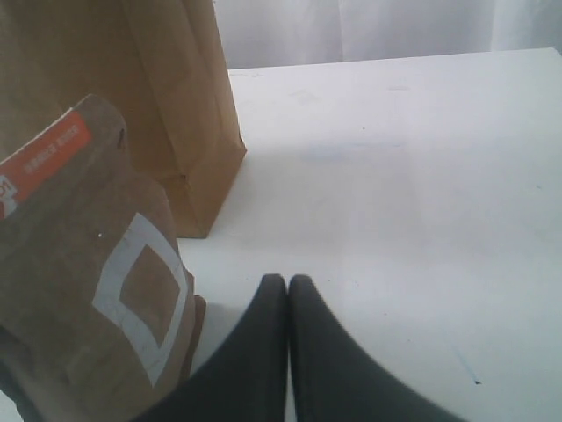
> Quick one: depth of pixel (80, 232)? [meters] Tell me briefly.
The scene depth at pixel (80, 232) is 0.197 metres.
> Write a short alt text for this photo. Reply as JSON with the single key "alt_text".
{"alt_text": "Two brown bags standing at the left of a pale tabletop, with a dark gripper reaching in from the bottom edge"}
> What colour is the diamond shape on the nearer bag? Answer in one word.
White
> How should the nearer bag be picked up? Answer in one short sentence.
Grip it gently by its sides so it doesn't crumple or tip over.
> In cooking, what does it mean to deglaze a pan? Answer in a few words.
Loosening browned bits with liquid
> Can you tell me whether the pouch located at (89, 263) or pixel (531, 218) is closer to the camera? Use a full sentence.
Of the pouch located at (89, 263) and pixel (531, 218), the camera is closer to the pouch located at (89, 263).
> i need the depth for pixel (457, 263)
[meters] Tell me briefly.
The depth of pixel (457, 263) is 0.332 metres.
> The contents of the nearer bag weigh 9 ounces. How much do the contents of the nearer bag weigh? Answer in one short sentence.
The contents of the nearer bag weigh 9 ounces.
